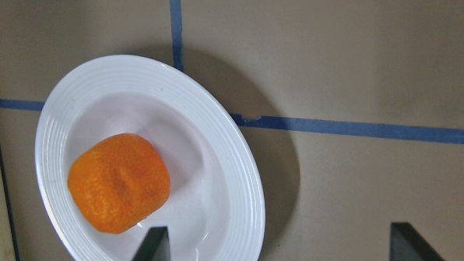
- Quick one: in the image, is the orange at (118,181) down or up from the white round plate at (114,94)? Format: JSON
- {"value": "down"}
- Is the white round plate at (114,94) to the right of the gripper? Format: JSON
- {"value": false}
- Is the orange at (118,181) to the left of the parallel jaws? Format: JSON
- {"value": true}
